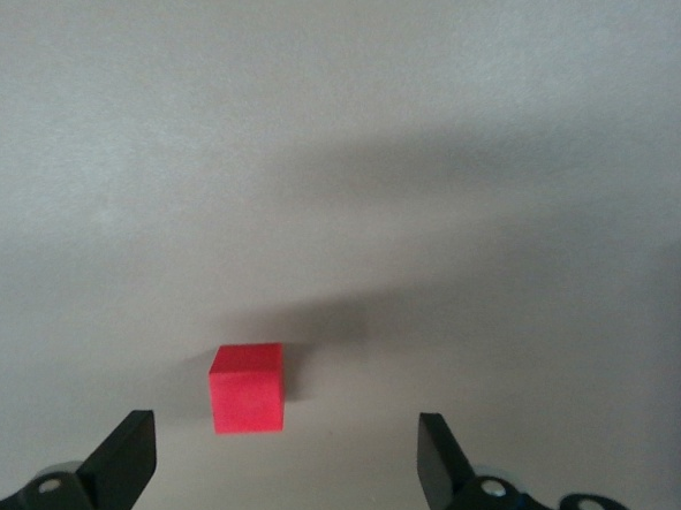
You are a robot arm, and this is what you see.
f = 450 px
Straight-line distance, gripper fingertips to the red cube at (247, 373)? approximately 47 millimetres
